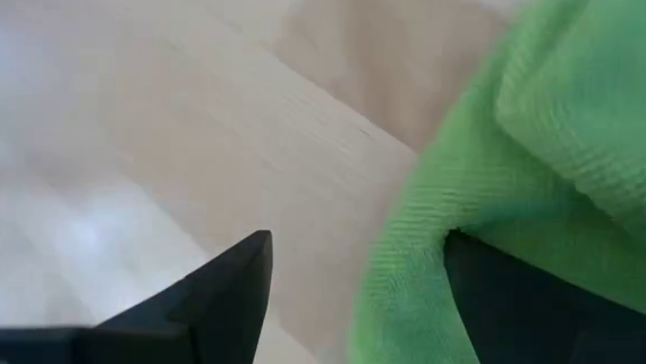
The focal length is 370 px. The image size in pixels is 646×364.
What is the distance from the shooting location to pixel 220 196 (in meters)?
0.18

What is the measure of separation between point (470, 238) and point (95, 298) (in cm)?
24.3

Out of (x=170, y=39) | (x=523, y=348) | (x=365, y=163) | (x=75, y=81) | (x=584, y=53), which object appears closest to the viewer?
(x=523, y=348)

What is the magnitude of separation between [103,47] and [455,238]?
21.1 centimetres

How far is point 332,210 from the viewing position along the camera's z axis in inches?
5.94

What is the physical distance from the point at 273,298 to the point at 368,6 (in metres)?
0.13

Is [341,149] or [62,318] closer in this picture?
[341,149]

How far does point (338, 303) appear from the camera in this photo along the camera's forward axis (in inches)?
6.09

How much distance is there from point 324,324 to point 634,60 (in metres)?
0.14

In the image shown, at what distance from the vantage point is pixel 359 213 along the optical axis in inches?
5.72

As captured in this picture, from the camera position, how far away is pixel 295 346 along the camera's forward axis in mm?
168

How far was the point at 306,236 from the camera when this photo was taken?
15.8cm

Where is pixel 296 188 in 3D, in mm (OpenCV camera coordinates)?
(-11, 3, 158)

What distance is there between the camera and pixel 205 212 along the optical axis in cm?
18.4

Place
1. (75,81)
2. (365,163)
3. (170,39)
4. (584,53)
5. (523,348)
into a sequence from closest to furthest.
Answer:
(523,348) → (584,53) → (365,163) → (170,39) → (75,81)

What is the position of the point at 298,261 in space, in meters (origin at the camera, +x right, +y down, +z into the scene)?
(-0.011, 0.035, 0.162)

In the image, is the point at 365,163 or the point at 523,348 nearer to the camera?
the point at 523,348

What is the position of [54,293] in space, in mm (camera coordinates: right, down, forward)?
(-189, 78, 263)

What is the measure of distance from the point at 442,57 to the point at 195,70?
114 millimetres

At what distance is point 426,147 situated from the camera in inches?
5.14

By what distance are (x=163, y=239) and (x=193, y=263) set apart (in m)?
0.02

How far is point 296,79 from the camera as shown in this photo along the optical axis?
0.499ft

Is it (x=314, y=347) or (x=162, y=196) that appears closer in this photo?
(x=314, y=347)
